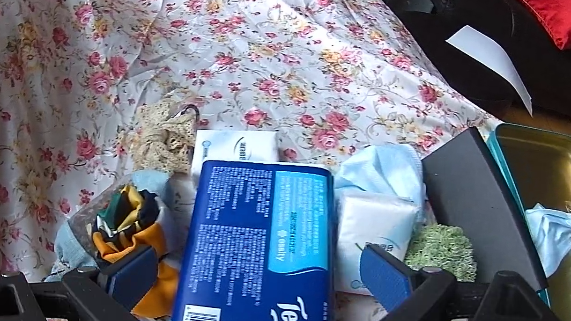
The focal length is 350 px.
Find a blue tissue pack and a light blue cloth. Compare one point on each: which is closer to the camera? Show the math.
Blue tissue pack: at (256, 280), depth ~ 19.5 cm
Light blue cloth: at (387, 168), depth ~ 26.6 cm
Comparison: 19.5 < 26.6
Closer: blue tissue pack
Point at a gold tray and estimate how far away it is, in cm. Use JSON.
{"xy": [553, 172], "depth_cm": 35.0}
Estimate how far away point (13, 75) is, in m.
0.255
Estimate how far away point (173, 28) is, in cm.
45.8
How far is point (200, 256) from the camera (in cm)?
20.3
